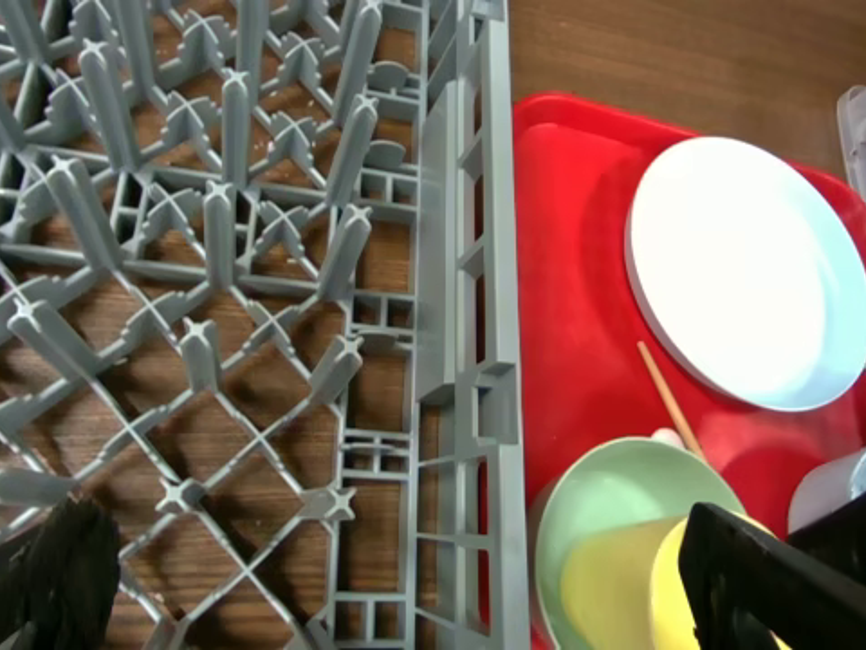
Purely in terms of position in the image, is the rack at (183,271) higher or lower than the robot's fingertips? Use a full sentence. In the image, the rack at (183,271) appears higher than the robot's fingertips.
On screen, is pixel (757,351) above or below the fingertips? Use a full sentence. Pixel (757,351) appears above the fingertips in the picture.
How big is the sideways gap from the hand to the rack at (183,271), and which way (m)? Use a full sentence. To line the gripper up with the rack at (183,271), it needs to move 0.102 meters left.
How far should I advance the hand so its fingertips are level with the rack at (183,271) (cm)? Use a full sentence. Along the tool axis, the rack at (183,271) sits beyond the tool tip by 18.8 centimeters.
